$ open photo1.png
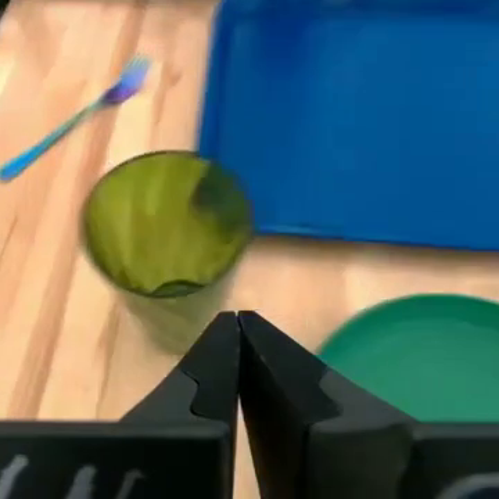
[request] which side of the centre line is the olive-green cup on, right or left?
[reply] left
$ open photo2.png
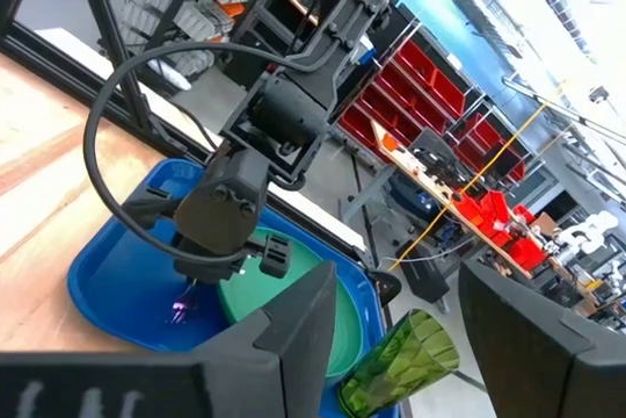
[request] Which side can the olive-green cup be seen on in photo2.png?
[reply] right
